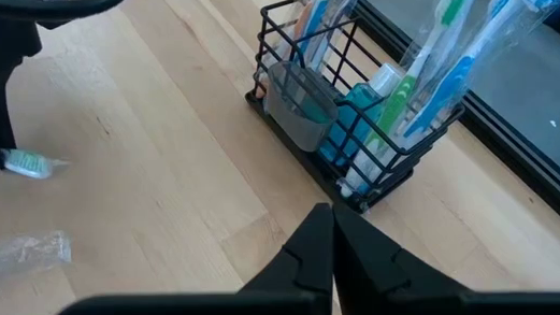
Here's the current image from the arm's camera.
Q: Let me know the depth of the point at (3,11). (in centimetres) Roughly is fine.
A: 17
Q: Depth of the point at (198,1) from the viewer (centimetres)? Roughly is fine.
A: 41
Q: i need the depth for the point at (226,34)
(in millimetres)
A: 389
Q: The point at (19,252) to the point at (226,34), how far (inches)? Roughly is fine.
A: 11
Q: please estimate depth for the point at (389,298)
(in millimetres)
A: 57
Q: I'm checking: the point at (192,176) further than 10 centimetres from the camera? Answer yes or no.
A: Yes
